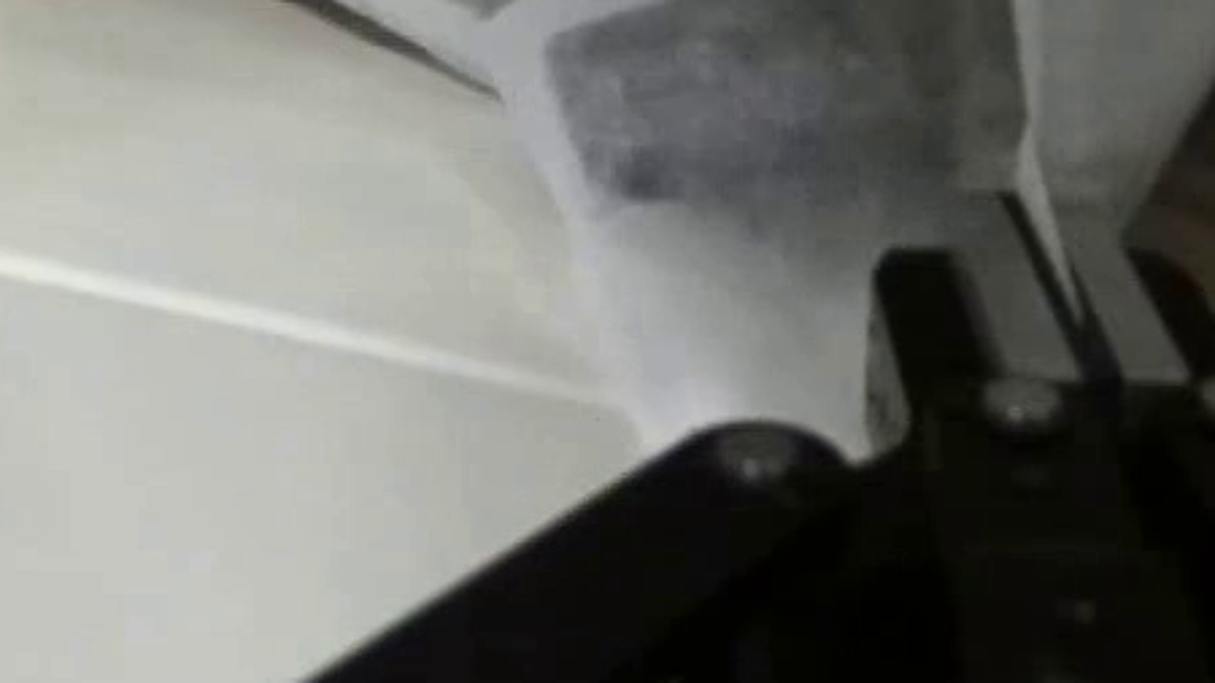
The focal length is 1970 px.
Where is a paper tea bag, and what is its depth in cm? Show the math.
Location: (762, 79)
Edge pixels: (575, 253), (1020, 110)
Apparent span = √((1020 − 575)² + (253 − 110)²) = 467 px
True span ≈ 4.3 cm
Depth = focal length × true span / apparent span = 1970 × 4.3 / 467 = 18.1 cm
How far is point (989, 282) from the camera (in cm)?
15.1
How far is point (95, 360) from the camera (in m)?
0.17
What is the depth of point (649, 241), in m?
0.18
